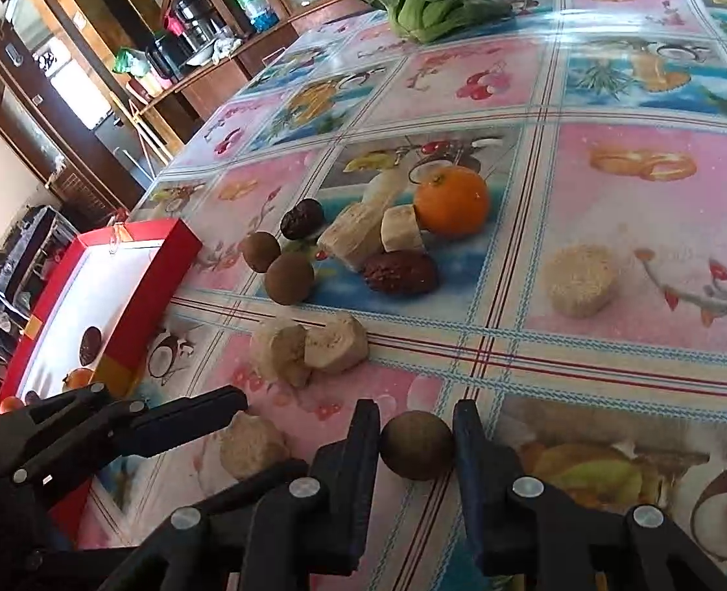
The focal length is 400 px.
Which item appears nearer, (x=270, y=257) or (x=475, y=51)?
(x=270, y=257)

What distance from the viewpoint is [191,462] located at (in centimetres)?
16.7

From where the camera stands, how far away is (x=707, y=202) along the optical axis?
0.384 feet

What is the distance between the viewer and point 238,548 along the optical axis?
0.064 m

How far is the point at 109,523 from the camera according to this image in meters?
0.171

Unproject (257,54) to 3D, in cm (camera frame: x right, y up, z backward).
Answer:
(-42.2, 88.9, -125.6)

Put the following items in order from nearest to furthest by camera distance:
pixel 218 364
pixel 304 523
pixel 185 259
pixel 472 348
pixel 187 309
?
pixel 304 523
pixel 472 348
pixel 218 364
pixel 187 309
pixel 185 259

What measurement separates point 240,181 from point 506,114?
0.713 ft

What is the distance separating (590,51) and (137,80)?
2.059 meters

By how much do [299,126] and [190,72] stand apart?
1.446 metres

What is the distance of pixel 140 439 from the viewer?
0.136 meters

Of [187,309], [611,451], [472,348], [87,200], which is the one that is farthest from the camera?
[87,200]

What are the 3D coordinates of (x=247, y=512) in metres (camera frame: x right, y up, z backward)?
(-0.025, -0.043, -0.070)

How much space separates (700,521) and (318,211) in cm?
21.7

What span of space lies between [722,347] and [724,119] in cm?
14.4

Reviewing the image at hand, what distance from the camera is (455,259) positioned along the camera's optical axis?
0.163 m

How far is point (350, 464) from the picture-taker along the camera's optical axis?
0.086 m

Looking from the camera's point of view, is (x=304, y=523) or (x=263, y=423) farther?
(x=263, y=423)

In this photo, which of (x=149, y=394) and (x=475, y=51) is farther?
(x=475, y=51)

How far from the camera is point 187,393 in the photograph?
0.196 metres

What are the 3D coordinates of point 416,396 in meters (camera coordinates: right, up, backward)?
(0.018, -0.035, -0.136)

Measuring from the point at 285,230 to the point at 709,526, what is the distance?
0.227m

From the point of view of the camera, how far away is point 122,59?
1.409 m
